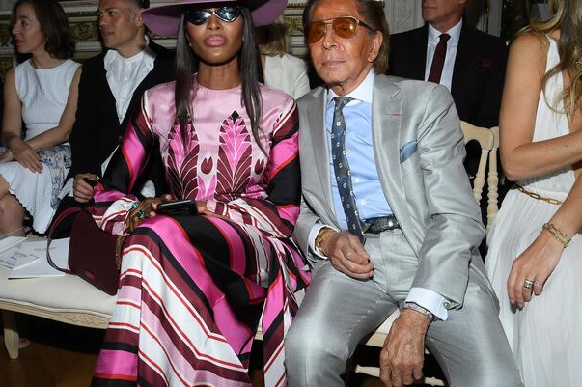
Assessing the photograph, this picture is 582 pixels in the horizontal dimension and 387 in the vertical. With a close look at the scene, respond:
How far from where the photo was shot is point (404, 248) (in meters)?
2.12

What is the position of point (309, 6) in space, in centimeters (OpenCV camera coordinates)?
(7, -67, 226)

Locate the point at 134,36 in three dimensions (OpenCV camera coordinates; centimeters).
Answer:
(-91, -91, 362)

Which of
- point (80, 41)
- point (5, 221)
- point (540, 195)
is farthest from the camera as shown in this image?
point (80, 41)

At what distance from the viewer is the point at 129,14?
359 cm

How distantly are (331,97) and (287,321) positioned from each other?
2.63 ft

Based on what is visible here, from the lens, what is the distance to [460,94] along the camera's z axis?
11.7 feet

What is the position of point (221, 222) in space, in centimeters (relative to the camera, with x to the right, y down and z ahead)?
(-24, 10, 219)

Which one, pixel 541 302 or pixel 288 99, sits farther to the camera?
pixel 288 99

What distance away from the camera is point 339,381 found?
6.34ft

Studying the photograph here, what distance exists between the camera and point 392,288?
2.12 meters

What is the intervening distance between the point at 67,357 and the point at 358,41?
2104mm

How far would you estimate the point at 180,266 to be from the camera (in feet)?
6.63

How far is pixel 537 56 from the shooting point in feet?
7.08

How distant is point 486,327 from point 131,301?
43.0 inches

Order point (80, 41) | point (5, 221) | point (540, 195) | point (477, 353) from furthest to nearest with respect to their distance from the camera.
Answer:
point (80, 41), point (5, 221), point (540, 195), point (477, 353)

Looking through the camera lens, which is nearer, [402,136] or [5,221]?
[402,136]

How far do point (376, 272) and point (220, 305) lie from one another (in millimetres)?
534

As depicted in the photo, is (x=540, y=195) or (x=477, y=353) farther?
(x=540, y=195)

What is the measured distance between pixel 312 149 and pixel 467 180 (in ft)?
1.78

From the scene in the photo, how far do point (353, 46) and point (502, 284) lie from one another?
0.93m

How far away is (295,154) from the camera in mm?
2464

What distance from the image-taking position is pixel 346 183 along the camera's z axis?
217 cm
